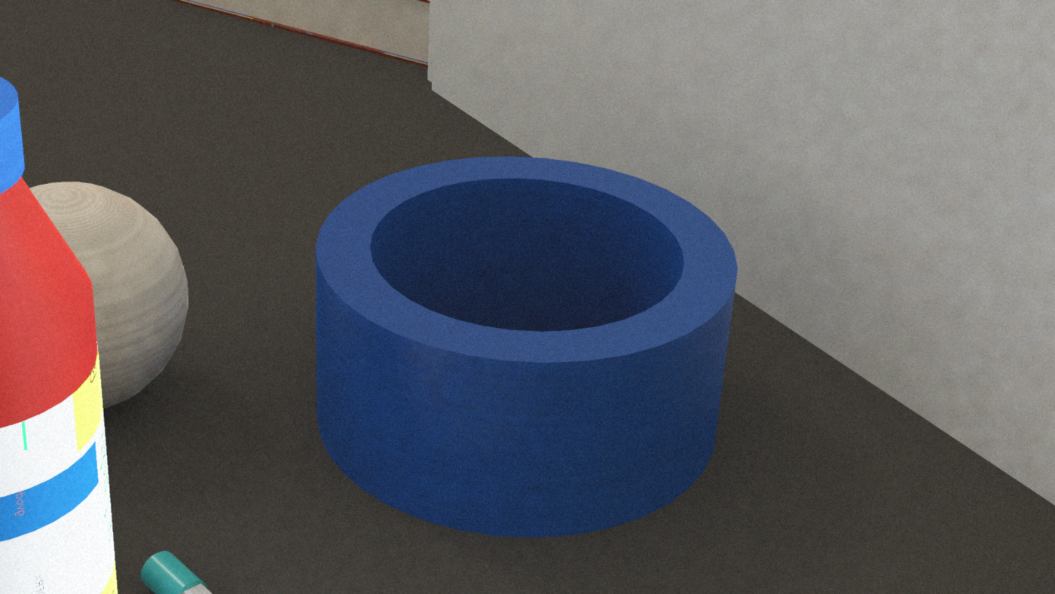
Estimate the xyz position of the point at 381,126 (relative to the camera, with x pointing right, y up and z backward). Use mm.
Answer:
(-49, 57, -597)

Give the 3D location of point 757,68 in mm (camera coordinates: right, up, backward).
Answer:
(62, 62, -481)

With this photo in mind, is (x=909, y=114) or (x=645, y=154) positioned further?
(x=645, y=154)

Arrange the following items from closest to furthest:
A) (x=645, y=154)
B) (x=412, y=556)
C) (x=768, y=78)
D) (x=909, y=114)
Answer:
1. (x=412, y=556)
2. (x=909, y=114)
3. (x=768, y=78)
4. (x=645, y=154)

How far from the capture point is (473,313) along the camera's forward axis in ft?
1.58

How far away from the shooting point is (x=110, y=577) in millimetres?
348

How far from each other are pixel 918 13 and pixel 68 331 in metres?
0.22

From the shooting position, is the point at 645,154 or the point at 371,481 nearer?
the point at 371,481

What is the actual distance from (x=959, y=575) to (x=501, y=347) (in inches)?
4.67

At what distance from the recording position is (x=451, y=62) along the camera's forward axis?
2.001 feet

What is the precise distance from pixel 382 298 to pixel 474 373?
0.105 ft

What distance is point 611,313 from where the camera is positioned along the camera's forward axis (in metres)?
0.47

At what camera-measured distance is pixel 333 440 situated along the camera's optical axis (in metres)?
0.43

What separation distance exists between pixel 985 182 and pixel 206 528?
20.1 centimetres

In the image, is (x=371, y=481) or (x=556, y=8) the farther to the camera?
(x=556, y=8)

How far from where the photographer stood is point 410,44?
644 mm

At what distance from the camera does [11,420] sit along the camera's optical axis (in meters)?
0.31

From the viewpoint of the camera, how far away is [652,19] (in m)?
0.51

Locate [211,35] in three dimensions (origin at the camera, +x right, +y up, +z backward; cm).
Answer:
(-11.7, 9.7, -65.7)

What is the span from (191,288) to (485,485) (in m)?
0.14

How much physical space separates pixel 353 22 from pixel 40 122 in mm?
125

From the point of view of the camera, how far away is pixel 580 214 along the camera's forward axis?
46.4 centimetres

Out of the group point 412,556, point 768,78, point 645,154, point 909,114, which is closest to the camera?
point 412,556
